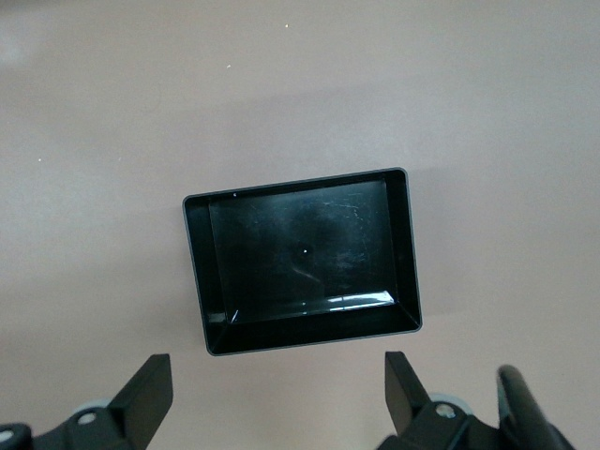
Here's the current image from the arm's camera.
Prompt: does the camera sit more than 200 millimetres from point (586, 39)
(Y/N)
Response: Y.

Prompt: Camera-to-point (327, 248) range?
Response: About 620 millimetres.

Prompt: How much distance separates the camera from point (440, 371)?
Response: About 641 millimetres.

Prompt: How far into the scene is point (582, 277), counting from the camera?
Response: About 617 millimetres.

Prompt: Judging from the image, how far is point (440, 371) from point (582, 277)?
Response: About 292 millimetres.

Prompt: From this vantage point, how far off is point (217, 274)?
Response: About 614 millimetres.

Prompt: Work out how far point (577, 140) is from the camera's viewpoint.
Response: About 592 millimetres.

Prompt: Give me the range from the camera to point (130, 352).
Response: About 649 millimetres.

